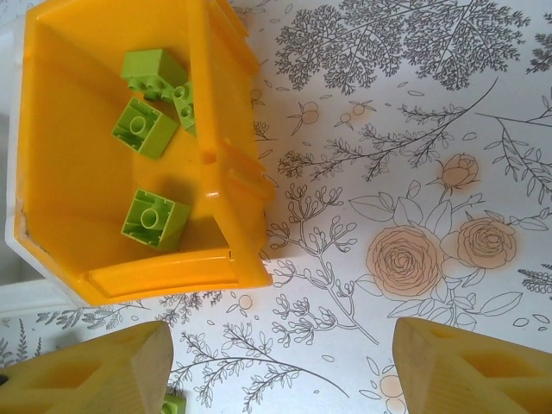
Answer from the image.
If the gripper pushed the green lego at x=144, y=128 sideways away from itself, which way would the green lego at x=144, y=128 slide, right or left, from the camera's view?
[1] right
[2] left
[2] left

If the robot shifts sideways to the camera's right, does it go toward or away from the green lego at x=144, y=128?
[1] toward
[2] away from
[2] away from

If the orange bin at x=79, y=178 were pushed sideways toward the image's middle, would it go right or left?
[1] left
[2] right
[2] right

